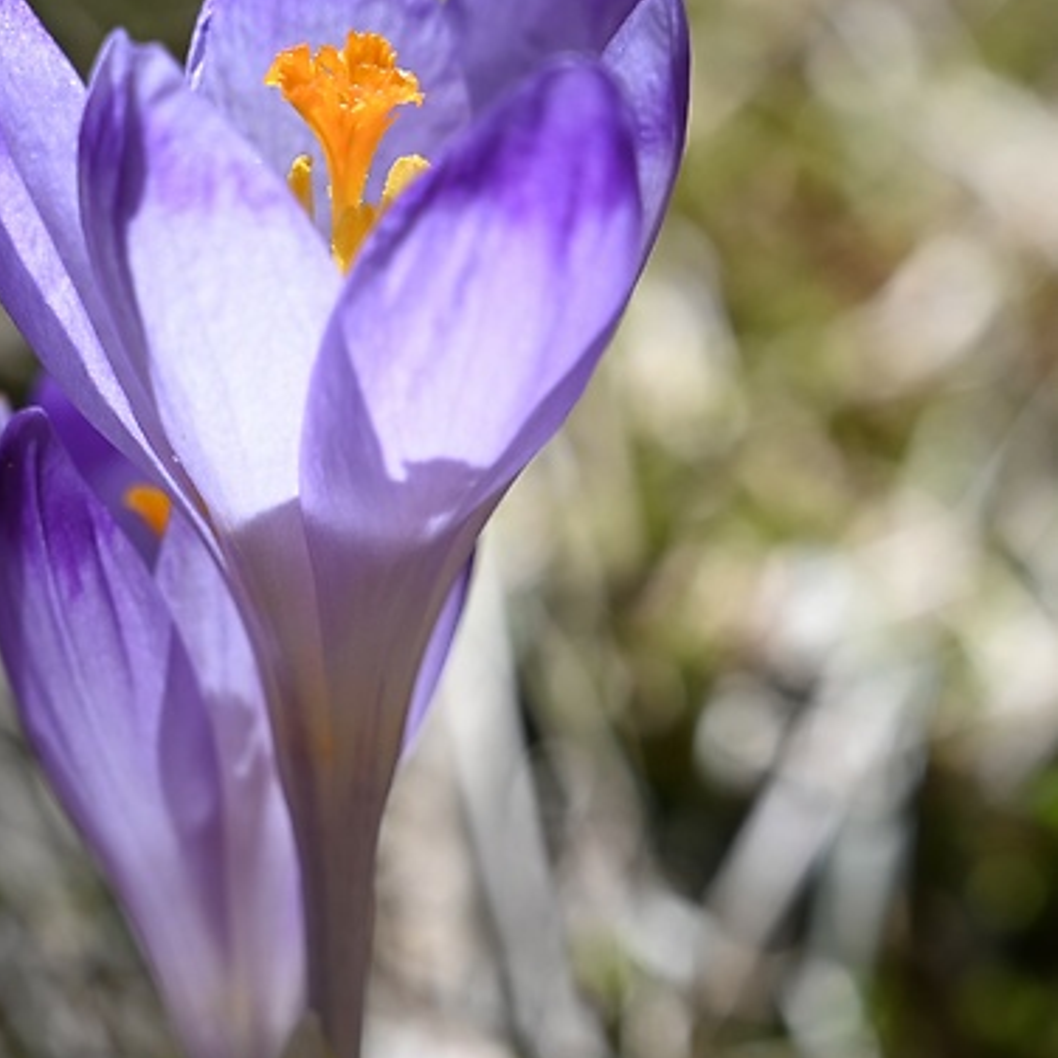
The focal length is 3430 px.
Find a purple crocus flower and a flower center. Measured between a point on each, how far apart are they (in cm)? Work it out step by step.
Purple crocus flower: at (324, 268), depth ~ 18.3 cm
Flower center: at (347, 128), depth ~ 20.3 cm
Gap across the image ~ 1.1 cm
Depth gap = 20.3 - 18.3 = 2.0 cm
Straight-line distance = sqrt(gap across the image**2 + depth gap**2) = sqrt(1.1**2 + 2.0**2) = 2.3 cm
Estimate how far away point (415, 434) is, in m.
0.185
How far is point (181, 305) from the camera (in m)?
0.183
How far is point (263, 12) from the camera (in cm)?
20.9
